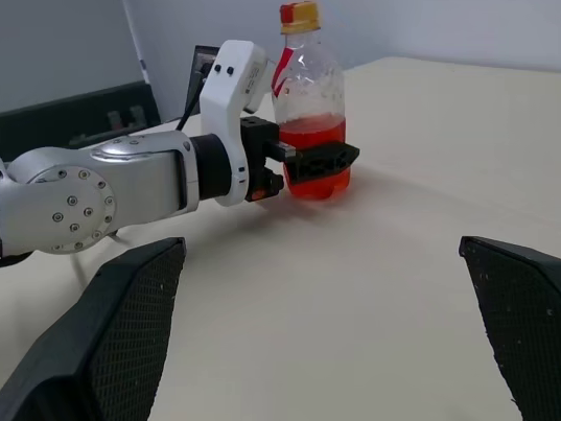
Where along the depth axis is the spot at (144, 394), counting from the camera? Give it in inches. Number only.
2.9
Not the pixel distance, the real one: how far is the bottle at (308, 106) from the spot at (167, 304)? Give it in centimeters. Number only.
27.9
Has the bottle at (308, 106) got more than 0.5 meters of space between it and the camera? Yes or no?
no
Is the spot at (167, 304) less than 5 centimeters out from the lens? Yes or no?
no
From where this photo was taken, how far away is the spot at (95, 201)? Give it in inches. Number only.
10.3
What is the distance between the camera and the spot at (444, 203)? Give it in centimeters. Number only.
36.5
